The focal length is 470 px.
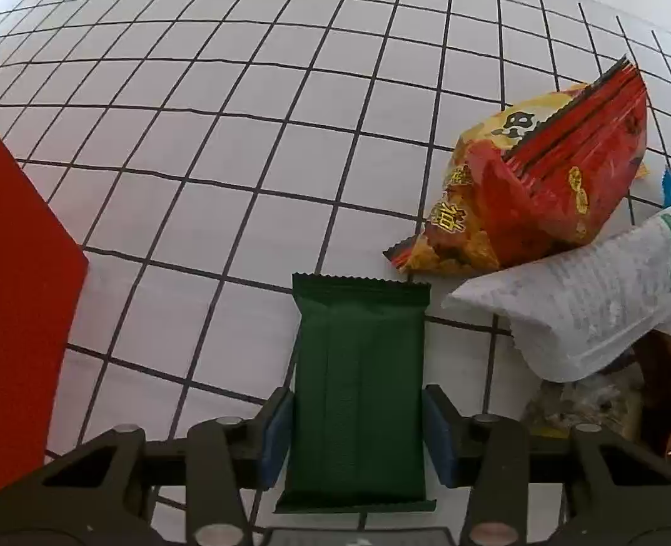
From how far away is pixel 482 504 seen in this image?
64 millimetres

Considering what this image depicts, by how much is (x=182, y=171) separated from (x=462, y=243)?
14.0cm

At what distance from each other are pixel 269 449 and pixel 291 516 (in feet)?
0.202

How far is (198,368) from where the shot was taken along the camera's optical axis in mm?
176

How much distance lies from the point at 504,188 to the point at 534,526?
0.401ft

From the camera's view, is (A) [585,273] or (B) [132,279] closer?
(A) [585,273]

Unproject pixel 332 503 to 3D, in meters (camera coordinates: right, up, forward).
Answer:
(-0.001, -0.072, 0.134)

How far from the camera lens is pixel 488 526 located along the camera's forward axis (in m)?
0.059

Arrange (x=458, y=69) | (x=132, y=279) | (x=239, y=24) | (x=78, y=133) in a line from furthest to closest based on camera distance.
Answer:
(x=239, y=24), (x=458, y=69), (x=78, y=133), (x=132, y=279)

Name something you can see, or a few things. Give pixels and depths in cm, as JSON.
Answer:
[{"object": "flat dark green snack packet", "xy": [359, 389], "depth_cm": 14.9}]

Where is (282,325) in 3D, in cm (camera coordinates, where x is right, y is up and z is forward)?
(-2.1, -2.1, 18.4)

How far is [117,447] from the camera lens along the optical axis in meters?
0.081

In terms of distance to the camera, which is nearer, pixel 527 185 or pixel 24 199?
pixel 527 185

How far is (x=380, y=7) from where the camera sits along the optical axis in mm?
295

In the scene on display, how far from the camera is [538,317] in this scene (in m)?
0.135

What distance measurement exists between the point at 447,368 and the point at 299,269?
0.073 meters

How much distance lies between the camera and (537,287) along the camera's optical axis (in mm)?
139

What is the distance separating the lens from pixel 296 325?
0.604 ft
